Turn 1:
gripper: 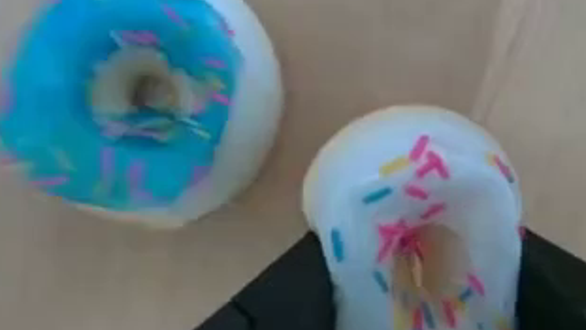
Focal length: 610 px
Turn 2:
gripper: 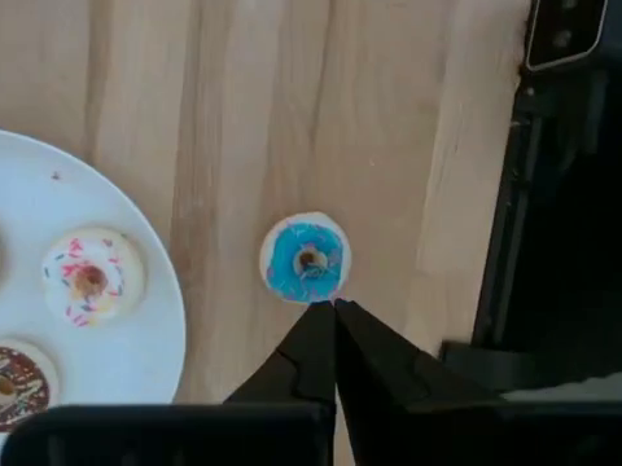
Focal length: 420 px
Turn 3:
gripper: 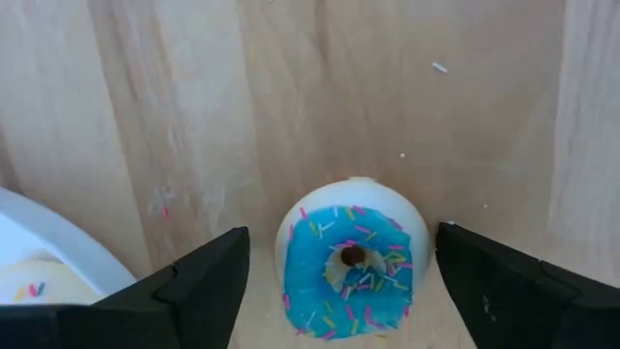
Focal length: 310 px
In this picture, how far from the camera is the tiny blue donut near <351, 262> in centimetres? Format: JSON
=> {"result_cm": 9.4}
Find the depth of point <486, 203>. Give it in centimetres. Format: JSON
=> {"result_cm": 10.1}
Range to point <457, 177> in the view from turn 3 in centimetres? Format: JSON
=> {"result_cm": 9.9}
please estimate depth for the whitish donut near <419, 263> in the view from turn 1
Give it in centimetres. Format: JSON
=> {"result_cm": 9.4}
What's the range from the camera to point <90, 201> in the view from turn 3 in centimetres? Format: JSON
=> {"result_cm": 10.7}
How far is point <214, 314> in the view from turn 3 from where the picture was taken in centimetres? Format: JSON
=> {"result_cm": 7.6}
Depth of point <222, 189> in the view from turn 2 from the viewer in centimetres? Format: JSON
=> {"result_cm": 22.5}
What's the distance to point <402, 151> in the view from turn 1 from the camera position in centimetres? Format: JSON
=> {"result_cm": 9.0}
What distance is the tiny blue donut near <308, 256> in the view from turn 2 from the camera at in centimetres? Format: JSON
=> {"result_cm": 22.0}
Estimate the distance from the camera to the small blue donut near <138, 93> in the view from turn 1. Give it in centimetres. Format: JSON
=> {"result_cm": 10.8}
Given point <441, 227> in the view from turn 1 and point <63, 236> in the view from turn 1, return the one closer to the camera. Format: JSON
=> {"result": "point <441, 227> in the view from turn 1"}
